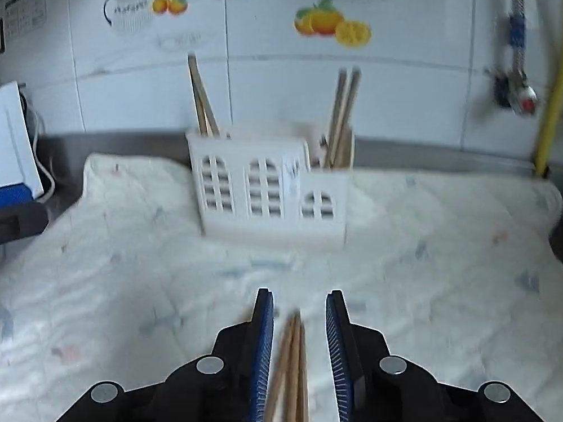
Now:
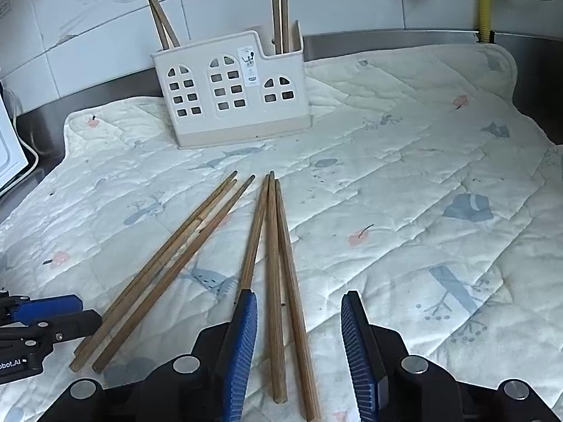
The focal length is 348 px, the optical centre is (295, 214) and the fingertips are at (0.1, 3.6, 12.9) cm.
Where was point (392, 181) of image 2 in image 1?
[418, 348]
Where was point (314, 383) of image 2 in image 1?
out of view
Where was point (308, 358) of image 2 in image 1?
out of view
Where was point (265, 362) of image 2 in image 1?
out of view
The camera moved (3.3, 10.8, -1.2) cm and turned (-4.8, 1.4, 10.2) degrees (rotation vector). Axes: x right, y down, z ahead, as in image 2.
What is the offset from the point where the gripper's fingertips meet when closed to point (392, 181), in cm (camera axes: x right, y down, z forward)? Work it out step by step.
Same point in image 1: (418, 348)
Lens distortion: too large to triangulate
Depth ≈ 31.2 cm
Right of the camera ≈ 9.0 cm
Down from the camera ≈ -3.0 cm
Offset = (right, down, depth) - fingertips = (9.0, -3.0, 31.2) - (0.1, 3.6, 12.9) = (8.9, -6.6, 18.3) cm
Between the fingers? no
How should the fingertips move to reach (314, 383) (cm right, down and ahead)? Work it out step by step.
Same point in image 1: out of view, so can't triangulate
Depth ≈ 16.3 cm
Right of the camera ≈ 1.0 cm
Down from the camera ≈ 8.7 cm
Offset = (right, down, depth) - fingertips = (1.0, 8.7, 16.3) - (0.1, 3.6, 12.9) = (0.9, 5.1, 3.4) cm
Between the fingers? no
